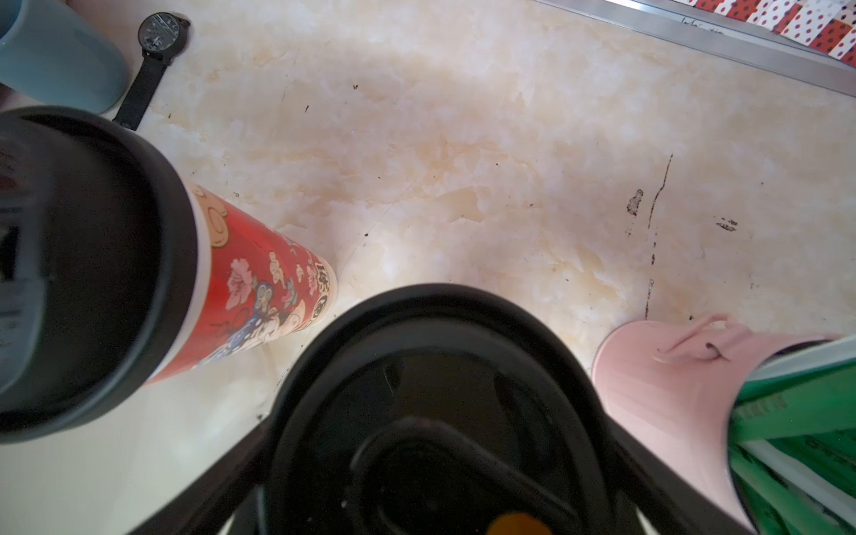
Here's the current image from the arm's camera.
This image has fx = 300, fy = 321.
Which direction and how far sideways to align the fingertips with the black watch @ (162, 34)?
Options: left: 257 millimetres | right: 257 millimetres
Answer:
left: 257 millimetres
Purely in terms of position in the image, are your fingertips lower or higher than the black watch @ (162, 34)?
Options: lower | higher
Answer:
lower
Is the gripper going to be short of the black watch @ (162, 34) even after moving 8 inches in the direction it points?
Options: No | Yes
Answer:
Yes
